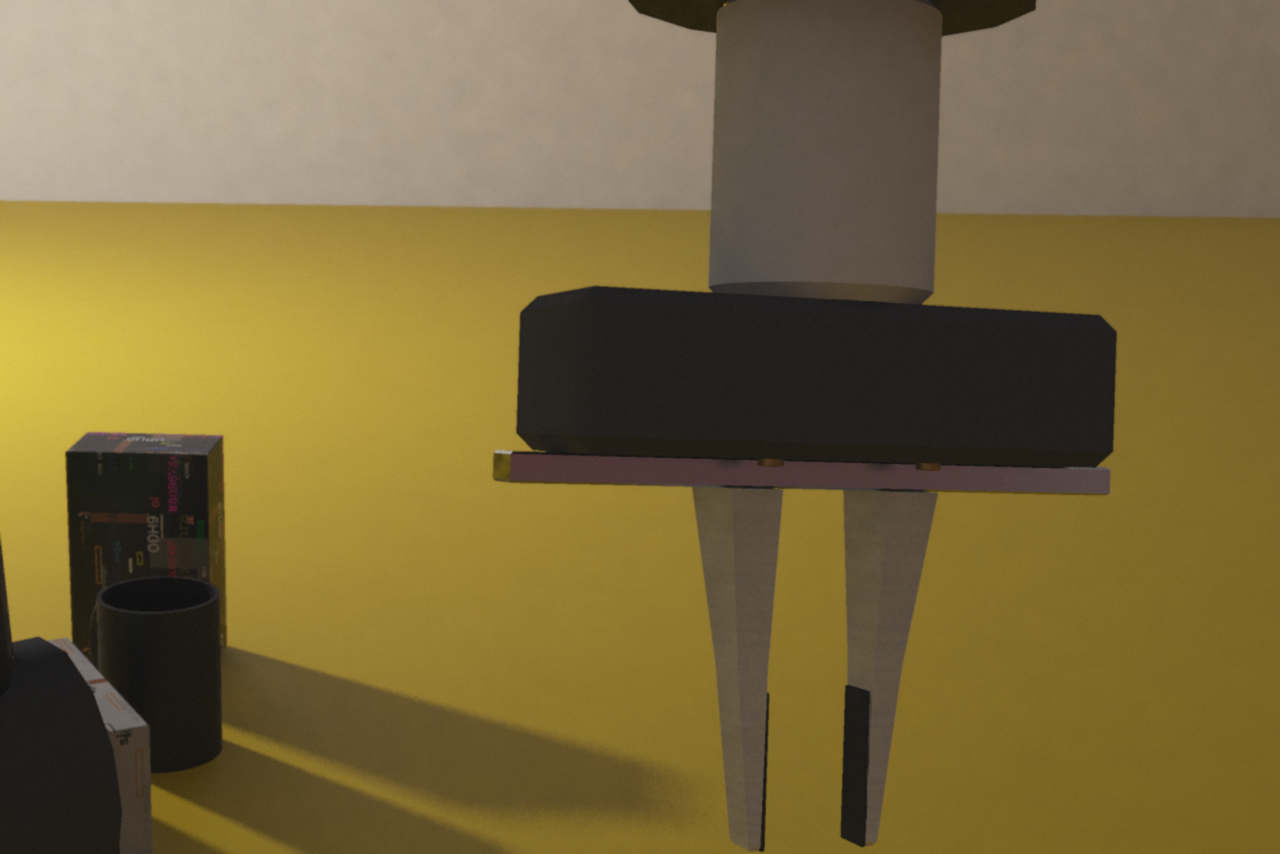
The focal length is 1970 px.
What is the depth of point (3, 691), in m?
0.76
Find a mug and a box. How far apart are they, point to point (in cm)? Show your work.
Mug: at (164, 663), depth ≈ 126.6 cm
Box: at (143, 515), depth ≈ 143.3 cm
Gap in the image plane ≈ 10.4 cm
Depth gap = 143.3 - 126.6 = 16.7 cm
Distance = √(gap in the image plane² + depth gap²) = √(10.4² + 16.7²) = 19.7 cm
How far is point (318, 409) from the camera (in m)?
2.32
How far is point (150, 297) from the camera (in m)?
3.04
